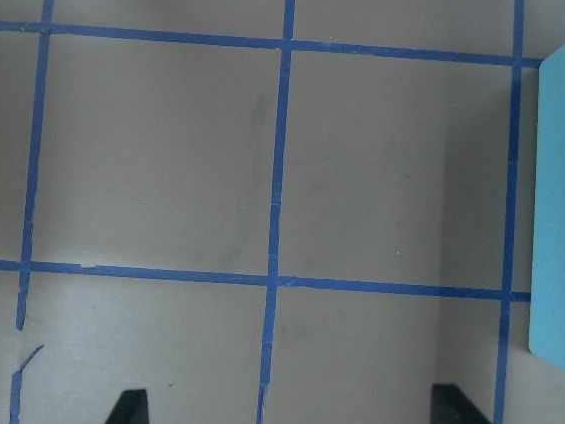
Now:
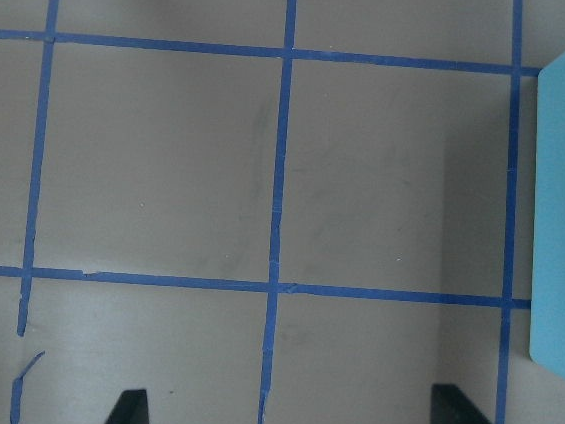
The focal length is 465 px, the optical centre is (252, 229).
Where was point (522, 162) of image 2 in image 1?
[522, 154]
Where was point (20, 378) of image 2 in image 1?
[19, 372]
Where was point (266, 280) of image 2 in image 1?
[265, 273]
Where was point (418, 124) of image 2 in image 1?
[418, 116]
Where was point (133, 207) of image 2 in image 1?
[131, 200]
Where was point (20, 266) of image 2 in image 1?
[18, 260]
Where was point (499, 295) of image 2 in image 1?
[499, 288]
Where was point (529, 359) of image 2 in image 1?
[528, 351]
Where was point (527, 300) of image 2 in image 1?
[526, 293]
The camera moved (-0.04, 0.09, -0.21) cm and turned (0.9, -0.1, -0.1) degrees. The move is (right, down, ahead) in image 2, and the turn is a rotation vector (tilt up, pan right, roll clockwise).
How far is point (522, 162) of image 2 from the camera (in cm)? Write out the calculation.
Same point in image 1: (522, 154)
Lens distortion: small
Corrected for the turn = (522, 154) rotated by (-0.9, 0.1, 0.1) degrees = (523, 162)
Disparity in x = 523 - 522 = 1 px, too small to triangulate
Depth by eye ~ 47.6 cm
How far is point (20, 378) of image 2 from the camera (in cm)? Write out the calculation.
Same point in image 1: (19, 372)
Lens distortion: small
Corrected for the turn = (19, 372) rotated by (-0.9, 0.1, 0.1) degrees = (19, 379)
Disparity in x = 19 - 20 = -1 px, too small to triangulate
Depth by eye ~ 46.2 cm
